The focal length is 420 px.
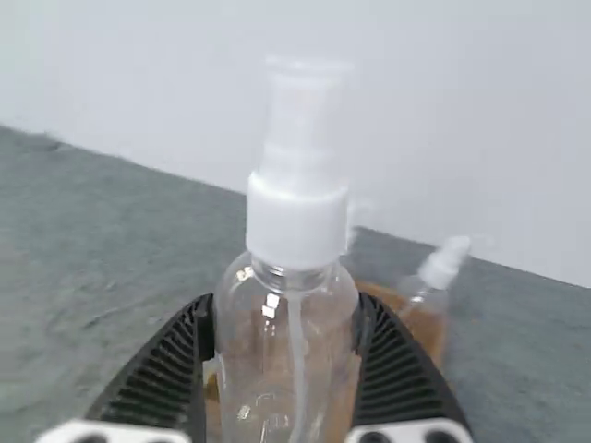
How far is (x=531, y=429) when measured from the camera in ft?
1.147

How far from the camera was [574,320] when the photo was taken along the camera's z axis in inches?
17.76

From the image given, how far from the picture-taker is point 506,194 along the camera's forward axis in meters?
0.461

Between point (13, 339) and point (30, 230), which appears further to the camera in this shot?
point (30, 230)

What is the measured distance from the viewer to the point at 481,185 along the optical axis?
18.15 inches

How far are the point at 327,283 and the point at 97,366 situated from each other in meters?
0.303

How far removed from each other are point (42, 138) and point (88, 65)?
5.58 inches

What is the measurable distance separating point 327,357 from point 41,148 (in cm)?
57.0

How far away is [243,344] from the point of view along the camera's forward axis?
11.4 centimetres

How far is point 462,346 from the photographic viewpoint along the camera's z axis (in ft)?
1.331

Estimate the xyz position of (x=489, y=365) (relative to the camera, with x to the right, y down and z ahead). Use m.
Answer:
(0.175, 0.134, 0.393)

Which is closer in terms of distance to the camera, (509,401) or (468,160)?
(509,401)

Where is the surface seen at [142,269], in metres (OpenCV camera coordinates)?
(-0.162, 0.048, 0.420)

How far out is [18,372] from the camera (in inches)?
12.69

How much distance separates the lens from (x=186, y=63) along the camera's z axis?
456 millimetres

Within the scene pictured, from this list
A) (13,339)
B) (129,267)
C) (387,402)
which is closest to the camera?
(387,402)

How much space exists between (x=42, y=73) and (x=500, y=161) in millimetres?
544

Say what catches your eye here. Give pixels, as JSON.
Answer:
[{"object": "clear bottle", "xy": [286, 305]}]
